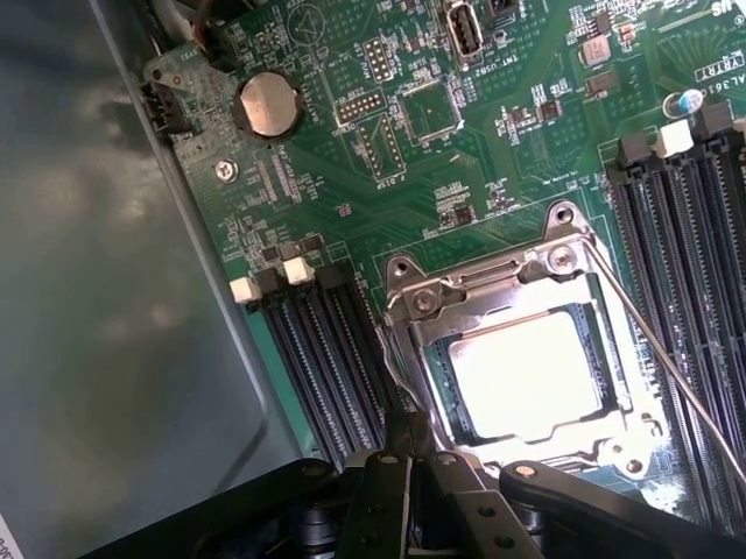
Question: Filling the blank in 'the round coin battery seen at (269, 105) is to the ___ of the cpu', which word makes it false, left or right?
a) right b) left
Answer: a

Question: If told to leave out the wider object, which of the round coin battery seen at (269, 105) or the cpu would you keep?
a) the cpu b) the round coin battery
Answer: b

Question: If you sort the round coin battery seen at (269, 105) and the cpu by negative x ascending, which is at index 0, the round coin battery seen at (269, 105) or the cpu?
a) the round coin battery b) the cpu
Answer: b

Question: Along a one-metre shelf, which could you line up more of, end to end: the round coin battery seen at (269, 105) or the cpu?
a) the round coin battery b) the cpu
Answer: a

Question: Taking the top-left corner as the origin, which would have the maximum y pixel coordinate, the cpu or the round coin battery seen at (269, 105)?
a) the round coin battery b) the cpu
Answer: b

